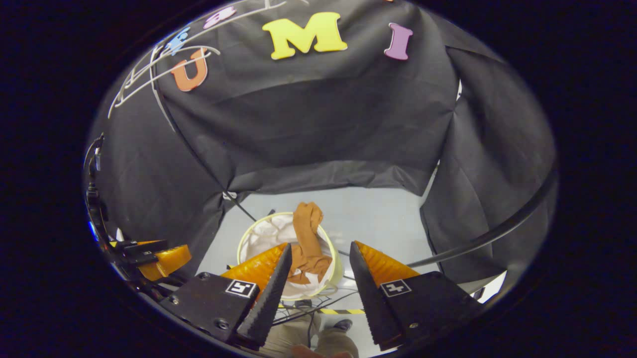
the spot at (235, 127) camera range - 720 mm
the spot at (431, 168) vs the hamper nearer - the hamper
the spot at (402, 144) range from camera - 942 mm
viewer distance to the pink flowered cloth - not in this picture
